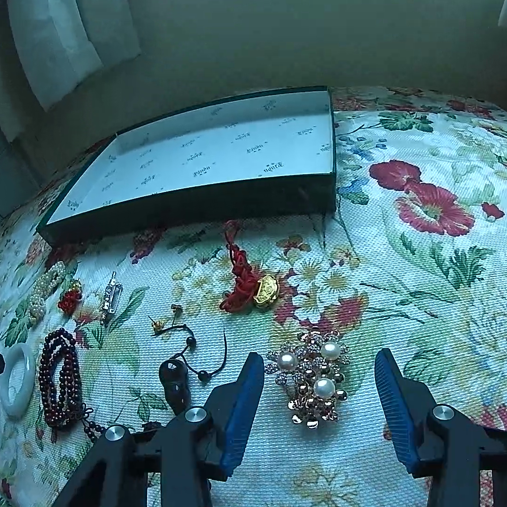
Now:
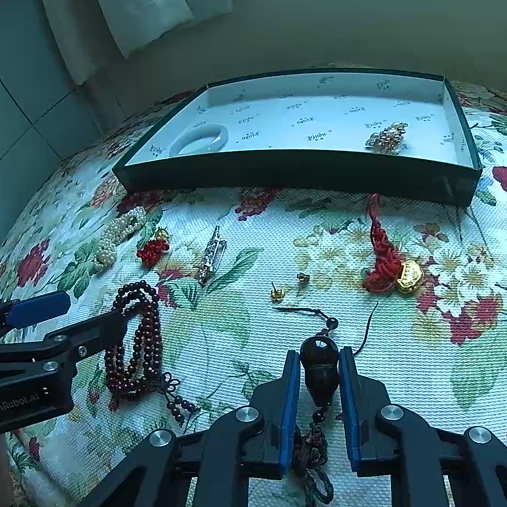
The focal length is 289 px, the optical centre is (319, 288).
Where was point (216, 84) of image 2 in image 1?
[123, 132]
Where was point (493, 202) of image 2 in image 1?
[365, 201]
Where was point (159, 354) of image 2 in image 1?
[79, 389]
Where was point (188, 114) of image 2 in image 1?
[101, 164]
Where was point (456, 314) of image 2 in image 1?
[314, 320]
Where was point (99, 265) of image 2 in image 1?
[33, 318]
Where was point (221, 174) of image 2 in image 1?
[117, 223]
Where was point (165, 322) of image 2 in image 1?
[81, 361]
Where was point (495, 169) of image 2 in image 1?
[373, 167]
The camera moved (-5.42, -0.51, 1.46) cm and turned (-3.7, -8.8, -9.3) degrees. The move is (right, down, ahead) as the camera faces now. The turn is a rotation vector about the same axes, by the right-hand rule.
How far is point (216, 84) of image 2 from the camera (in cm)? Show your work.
Match in image 1: (123, 132)
Lens distortion: too large to triangulate
Depth ~ 31.7 cm
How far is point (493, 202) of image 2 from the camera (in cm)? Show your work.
Match in image 1: (365, 201)
Lens distortion: too large to triangulate
Depth ~ 18.2 cm
